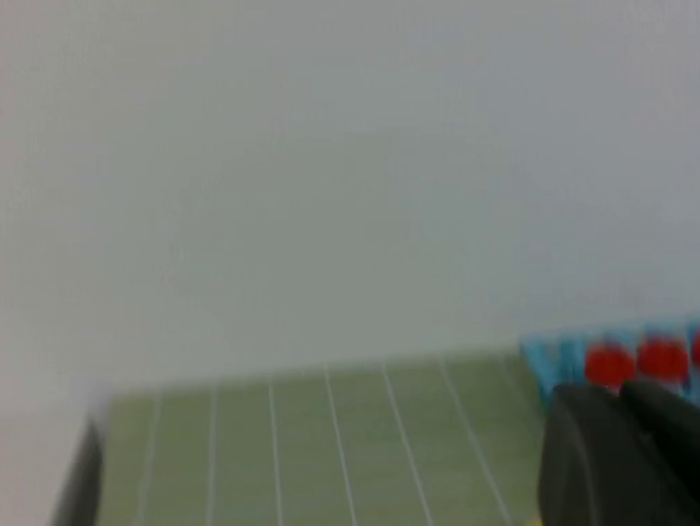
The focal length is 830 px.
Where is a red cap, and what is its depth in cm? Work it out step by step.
Pixel: (608, 361)
Opposite edges: (585, 366), (634, 366)
Size in pixels = 634 - 585 = 49 px
Actual size ~ 2.9 cm
Depth = focal length * actual size / size in pixels = 830 * 2.9 / 49 = 49.1 cm
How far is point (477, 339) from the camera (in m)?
0.713
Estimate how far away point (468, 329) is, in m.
0.709
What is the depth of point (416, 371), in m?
0.718
